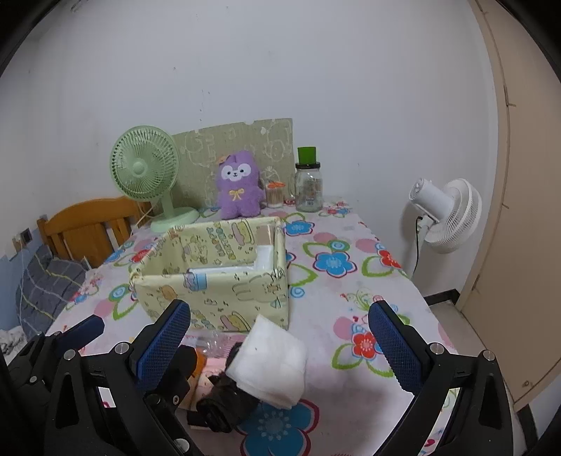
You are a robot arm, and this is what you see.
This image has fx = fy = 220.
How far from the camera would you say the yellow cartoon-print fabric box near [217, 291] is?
It's 0.224 m away.
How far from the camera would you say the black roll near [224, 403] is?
It's 0.136 m away.
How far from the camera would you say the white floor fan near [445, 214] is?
It's 0.560 m away.
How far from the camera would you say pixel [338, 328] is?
It's 0.254 m away.
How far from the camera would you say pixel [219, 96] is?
It's 0.569 m away.
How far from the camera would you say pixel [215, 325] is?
It's 0.251 m away.
